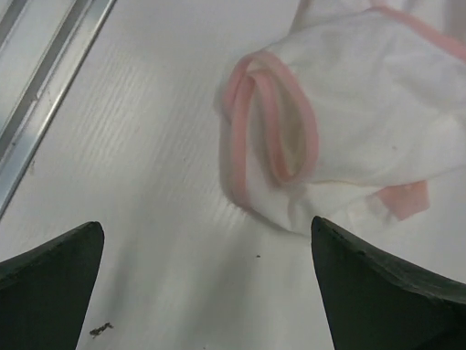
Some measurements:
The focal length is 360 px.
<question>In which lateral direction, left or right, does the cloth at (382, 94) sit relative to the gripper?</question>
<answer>Right.</answer>
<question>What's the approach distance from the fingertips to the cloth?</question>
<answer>Approx. 10.7 cm.</answer>
